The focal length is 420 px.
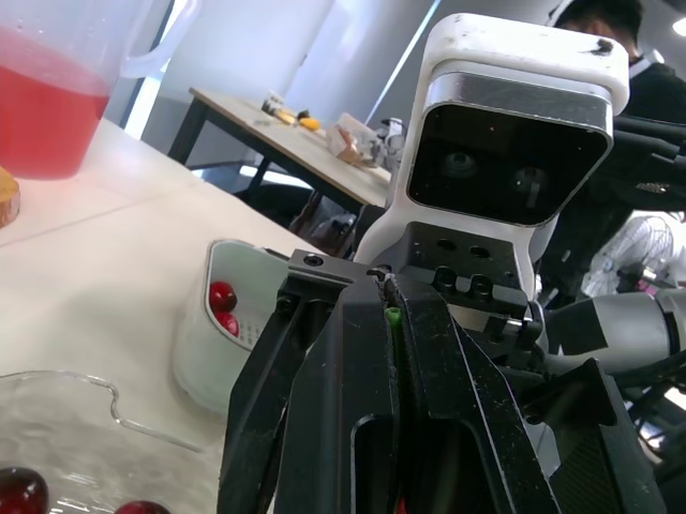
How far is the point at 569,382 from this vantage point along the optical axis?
10.3 cm

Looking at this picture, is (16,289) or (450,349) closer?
(450,349)

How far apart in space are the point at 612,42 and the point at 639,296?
1.010 feet

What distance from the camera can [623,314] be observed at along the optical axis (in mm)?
325

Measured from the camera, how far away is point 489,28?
0.099 m

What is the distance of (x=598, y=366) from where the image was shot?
9.9 centimetres

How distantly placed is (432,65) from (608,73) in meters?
0.039

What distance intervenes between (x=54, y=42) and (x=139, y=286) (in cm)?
24.1

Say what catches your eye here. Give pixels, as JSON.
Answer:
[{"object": "stem", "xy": [392, 320]}]

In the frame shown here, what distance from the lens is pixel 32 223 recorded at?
0.373 m

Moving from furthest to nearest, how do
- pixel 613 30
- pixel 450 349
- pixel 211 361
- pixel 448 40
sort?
pixel 613 30 > pixel 211 361 > pixel 448 40 > pixel 450 349

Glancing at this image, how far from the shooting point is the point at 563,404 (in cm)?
10.4

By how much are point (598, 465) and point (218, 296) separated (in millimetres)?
312

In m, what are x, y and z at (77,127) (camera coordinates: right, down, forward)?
(-0.282, -0.139, 0.442)

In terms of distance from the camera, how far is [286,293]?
0.114 meters

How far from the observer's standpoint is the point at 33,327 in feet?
0.920

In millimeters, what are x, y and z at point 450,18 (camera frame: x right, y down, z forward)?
(26, -58, 101)
